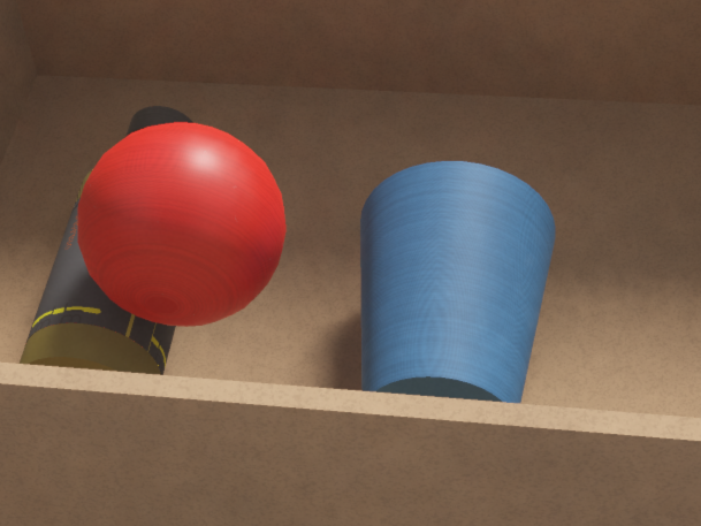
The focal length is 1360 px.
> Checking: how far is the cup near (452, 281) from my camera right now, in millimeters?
460 mm
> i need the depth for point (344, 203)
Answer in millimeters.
579 mm
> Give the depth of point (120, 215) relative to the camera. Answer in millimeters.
437 mm
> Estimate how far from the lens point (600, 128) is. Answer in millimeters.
602 mm
